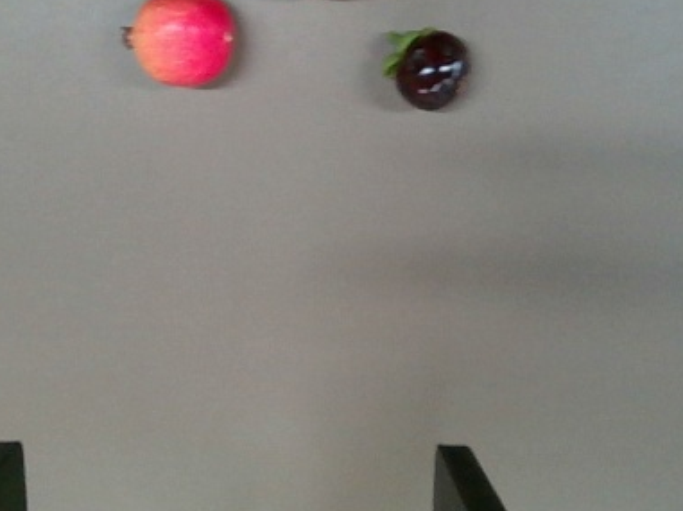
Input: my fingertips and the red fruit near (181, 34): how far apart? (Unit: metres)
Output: I estimate 0.415 metres.
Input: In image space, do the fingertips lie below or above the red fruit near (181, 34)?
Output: The fingertips appear below the red fruit near (181, 34) in the image.
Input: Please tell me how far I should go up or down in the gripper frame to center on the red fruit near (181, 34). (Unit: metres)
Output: Move the gripper 0.168 metres up.
